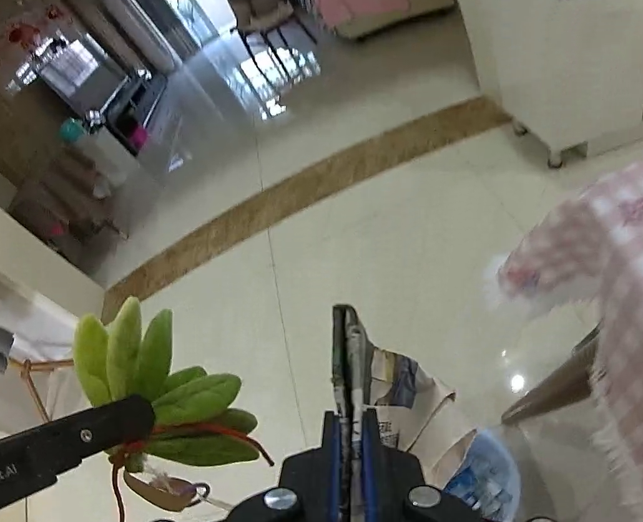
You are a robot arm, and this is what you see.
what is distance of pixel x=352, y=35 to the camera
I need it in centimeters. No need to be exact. Its depth is about 231 cm.
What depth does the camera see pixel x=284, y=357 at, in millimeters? Somewhere near 1120 mm.
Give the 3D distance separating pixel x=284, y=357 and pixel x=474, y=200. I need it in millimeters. Estimated: 784 mm.
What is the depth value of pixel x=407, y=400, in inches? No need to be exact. Around 5 in.
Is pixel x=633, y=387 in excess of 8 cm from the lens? Yep.
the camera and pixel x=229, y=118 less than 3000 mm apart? Yep.
